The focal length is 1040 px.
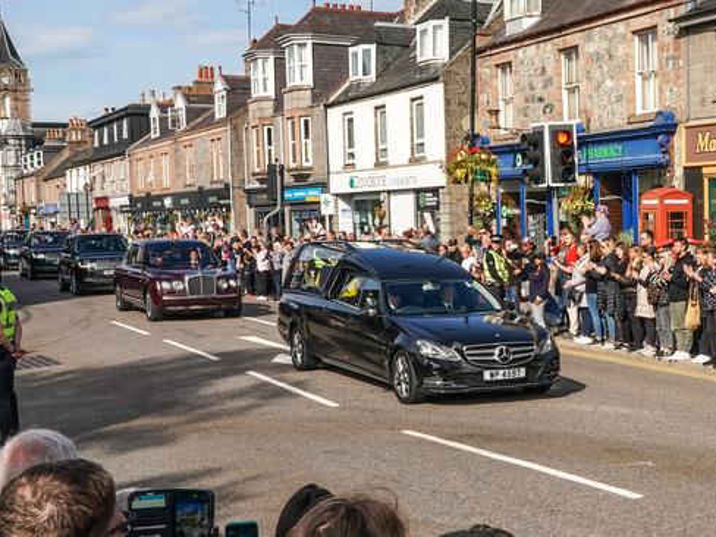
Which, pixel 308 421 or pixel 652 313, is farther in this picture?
pixel 652 313

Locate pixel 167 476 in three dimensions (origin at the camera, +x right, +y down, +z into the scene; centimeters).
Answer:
(-166, 181, 900)

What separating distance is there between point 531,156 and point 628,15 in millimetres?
10704

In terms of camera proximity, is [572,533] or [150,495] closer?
[150,495]

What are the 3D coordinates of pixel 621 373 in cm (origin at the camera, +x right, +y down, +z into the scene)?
(366, 146, 1449)

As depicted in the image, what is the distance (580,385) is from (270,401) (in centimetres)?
404

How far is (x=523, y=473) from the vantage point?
8.80 metres

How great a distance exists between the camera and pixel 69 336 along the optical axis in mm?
20485

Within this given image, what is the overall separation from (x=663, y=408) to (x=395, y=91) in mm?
27128

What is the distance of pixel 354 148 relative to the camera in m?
41.0

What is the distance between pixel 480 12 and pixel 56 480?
3686cm

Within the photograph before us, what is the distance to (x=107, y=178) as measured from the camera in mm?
74733

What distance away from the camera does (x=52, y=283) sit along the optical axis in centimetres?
3776

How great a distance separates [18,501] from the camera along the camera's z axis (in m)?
2.99

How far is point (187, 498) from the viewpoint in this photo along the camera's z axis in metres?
3.52

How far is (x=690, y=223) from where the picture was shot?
24.2 meters

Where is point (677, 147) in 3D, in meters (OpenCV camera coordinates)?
(7.65, -2.90, 25.04)

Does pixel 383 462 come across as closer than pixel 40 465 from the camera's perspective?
No

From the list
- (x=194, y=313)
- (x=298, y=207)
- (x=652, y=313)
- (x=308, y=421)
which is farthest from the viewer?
(x=298, y=207)

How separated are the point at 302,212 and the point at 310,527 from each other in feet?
142

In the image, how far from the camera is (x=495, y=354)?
12.0 meters

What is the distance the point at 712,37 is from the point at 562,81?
5.94 m

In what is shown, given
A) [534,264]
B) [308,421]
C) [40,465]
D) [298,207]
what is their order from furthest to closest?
[298,207] > [534,264] > [308,421] > [40,465]
